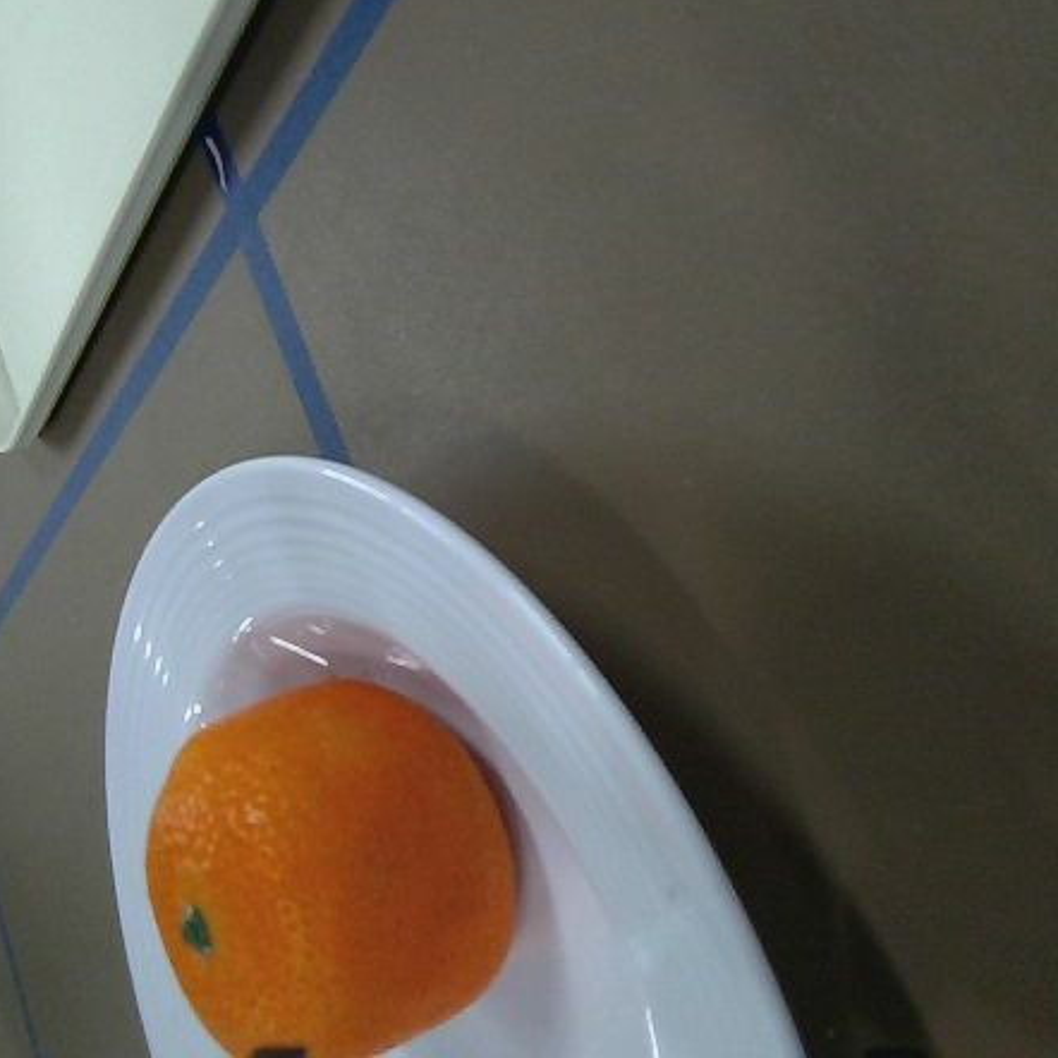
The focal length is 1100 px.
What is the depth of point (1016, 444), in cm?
13.6
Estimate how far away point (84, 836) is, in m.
0.418
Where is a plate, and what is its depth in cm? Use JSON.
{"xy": [293, 573], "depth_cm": 20.9}
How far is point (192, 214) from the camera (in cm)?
28.5
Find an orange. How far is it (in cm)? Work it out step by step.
Location: (331, 860)
Edge pixels: (164, 936), (500, 809)
Size in the image = √((500 − 164)² + (936 − 809)²) = 359 px
Physical size ≈ 6.3 cm
Depth = focal length × physical size / size in the image = 1100 × 6.3 / 359 = 19.3 cm
